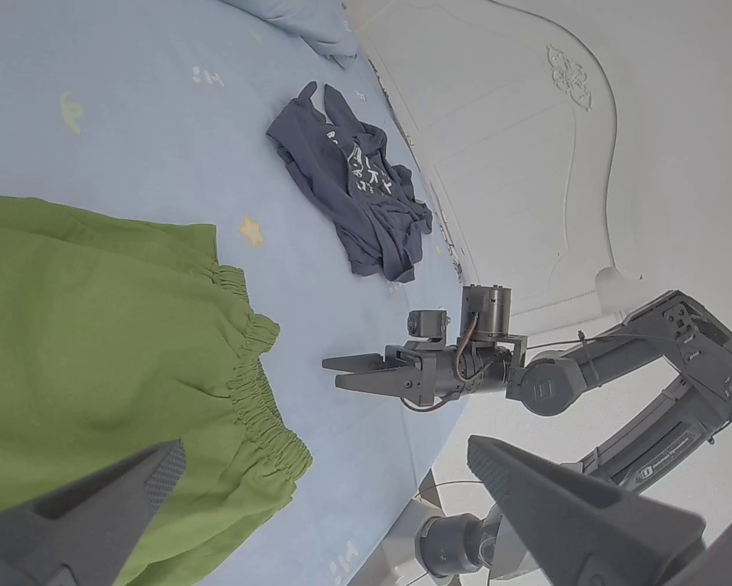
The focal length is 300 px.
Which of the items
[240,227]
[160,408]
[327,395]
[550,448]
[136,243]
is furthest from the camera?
[550,448]

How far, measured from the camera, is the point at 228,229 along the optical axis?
0.959 feet

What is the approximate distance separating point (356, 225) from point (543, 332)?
0.726 m

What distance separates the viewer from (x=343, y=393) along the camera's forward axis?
1.204 ft

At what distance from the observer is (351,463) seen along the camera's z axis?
0.341 metres

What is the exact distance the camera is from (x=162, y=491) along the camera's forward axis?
6.9 centimetres

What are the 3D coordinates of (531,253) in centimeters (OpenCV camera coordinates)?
(49.4, -11.5, 85.0)

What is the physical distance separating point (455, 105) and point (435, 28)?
31.1 cm

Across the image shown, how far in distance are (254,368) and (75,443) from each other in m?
0.141

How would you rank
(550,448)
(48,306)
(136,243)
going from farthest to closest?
(550,448)
(136,243)
(48,306)

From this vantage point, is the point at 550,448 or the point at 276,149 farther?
the point at 550,448

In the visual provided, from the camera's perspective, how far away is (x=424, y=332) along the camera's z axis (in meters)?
0.336

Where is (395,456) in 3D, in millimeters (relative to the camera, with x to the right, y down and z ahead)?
(48, 241, 417)

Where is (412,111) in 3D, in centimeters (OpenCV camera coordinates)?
(17.1, -61.8, 94.7)

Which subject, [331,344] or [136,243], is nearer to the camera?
[136,243]

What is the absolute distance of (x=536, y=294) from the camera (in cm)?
86.1

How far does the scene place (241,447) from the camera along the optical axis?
0.194 metres

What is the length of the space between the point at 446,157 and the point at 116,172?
928 millimetres

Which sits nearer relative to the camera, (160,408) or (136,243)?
(160,408)

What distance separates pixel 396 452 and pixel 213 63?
0.631 m

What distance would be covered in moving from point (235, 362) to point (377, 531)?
318 millimetres

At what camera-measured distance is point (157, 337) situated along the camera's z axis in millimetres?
159

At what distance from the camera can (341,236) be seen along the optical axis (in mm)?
453
